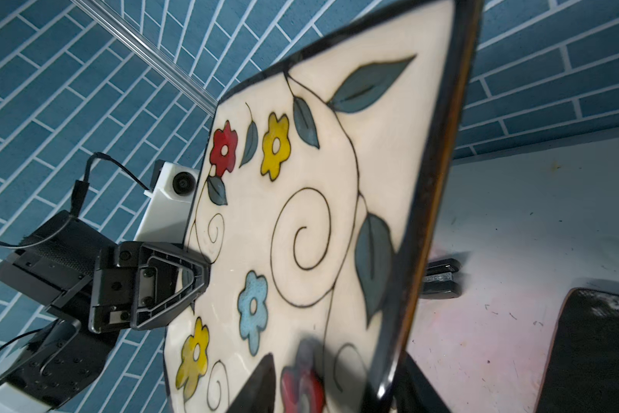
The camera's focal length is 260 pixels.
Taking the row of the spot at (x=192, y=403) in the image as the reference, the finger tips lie above it.
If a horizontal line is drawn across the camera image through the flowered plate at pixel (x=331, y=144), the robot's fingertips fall below it.
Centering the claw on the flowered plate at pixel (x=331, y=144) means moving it 0 cm to the right and 7 cm up.
